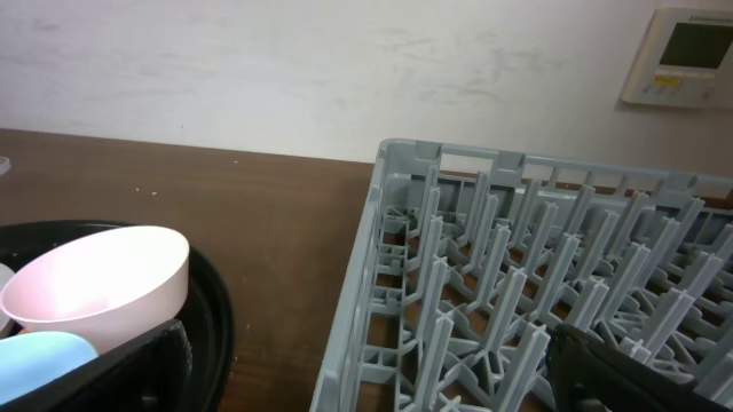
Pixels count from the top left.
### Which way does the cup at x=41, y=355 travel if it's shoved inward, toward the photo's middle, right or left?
Right

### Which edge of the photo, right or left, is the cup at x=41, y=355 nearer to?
Left

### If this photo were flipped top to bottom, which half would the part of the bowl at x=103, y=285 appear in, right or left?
Left

